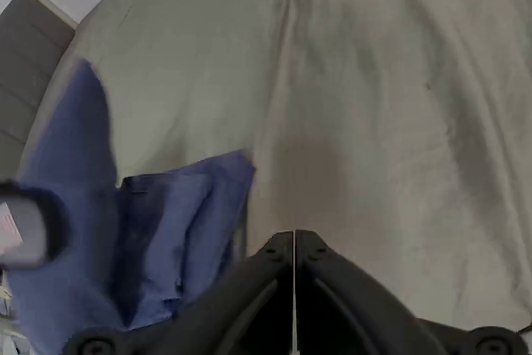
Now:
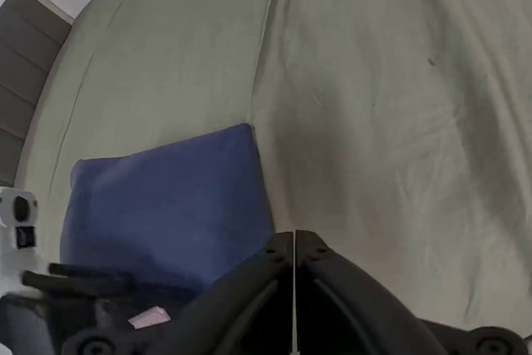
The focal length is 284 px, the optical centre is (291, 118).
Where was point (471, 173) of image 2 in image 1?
[460, 187]
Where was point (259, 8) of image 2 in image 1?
[267, 28]
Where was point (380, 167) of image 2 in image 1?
[378, 181]
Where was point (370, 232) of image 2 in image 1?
[369, 239]
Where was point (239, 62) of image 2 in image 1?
[248, 80]
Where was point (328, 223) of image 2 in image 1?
[331, 231]
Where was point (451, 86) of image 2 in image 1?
[444, 109]
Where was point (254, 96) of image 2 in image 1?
[265, 113]
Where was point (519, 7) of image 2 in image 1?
[510, 35]
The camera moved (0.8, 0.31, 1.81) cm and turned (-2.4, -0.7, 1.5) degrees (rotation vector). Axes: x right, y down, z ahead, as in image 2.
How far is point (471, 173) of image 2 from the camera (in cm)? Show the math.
Same point in image 1: (460, 187)
Lens distortion: too large to triangulate
Depth by eye ≈ 13.3 cm
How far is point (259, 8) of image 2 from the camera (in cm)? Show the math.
Same point in image 1: (267, 28)
Lens distortion: too large to triangulate
Depth by eye ≈ 28.2 cm
